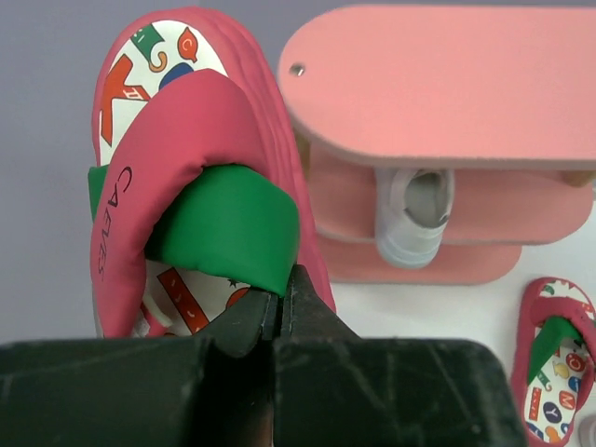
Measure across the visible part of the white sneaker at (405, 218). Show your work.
Actual span: about 7.9 cm
Opposite edges: (376, 218), (448, 218)
Apparent span = 448 - 376 = 72 px
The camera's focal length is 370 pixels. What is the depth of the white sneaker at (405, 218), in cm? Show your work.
Depth = focal length * actual span / apparent span = 370 * 7.9 / 72 = 40.6 cm
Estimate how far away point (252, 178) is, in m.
0.120
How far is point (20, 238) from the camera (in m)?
0.441
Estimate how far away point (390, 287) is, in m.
0.604
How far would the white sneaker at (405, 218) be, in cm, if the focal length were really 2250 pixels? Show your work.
Depth = focal length * actual span / apparent span = 2250 * 7.9 / 72 = 246.9 cm
